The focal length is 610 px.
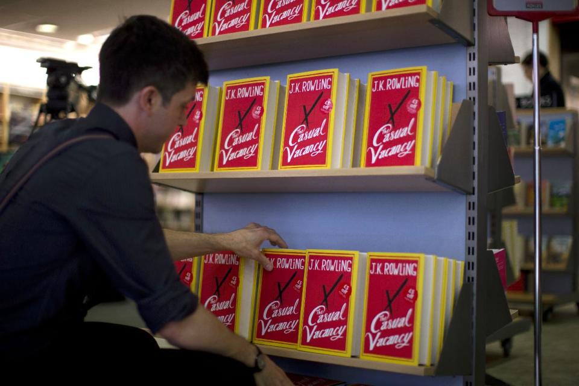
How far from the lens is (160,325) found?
4.10 ft

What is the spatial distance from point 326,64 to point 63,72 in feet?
7.88

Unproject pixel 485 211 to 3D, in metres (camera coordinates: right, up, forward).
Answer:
(0.61, -0.06, 1.92)

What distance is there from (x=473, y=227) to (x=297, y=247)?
2.18ft

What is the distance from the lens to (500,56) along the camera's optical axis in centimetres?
210

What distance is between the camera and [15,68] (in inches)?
319

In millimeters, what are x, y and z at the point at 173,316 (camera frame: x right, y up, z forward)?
(-237, -253, 1252)

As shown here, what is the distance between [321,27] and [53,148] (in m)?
0.91

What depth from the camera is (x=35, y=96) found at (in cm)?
779

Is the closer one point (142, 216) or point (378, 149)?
point (142, 216)

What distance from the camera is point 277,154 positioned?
204 cm

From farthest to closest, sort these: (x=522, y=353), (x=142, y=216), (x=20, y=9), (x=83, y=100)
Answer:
(x=20, y=9), (x=83, y=100), (x=522, y=353), (x=142, y=216)

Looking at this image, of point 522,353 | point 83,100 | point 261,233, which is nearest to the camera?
point 261,233

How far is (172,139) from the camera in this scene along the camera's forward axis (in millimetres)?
2180

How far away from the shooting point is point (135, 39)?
54.8 inches

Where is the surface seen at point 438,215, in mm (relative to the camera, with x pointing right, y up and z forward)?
(479, -71, 1973)

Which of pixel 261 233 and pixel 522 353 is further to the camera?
pixel 522 353

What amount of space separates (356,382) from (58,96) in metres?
2.82

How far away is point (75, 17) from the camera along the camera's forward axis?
6848mm

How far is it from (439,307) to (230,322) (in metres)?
0.72

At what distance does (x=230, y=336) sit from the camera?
1.38m

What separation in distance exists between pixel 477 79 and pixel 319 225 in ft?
2.44

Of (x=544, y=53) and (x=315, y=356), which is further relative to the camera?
(x=544, y=53)
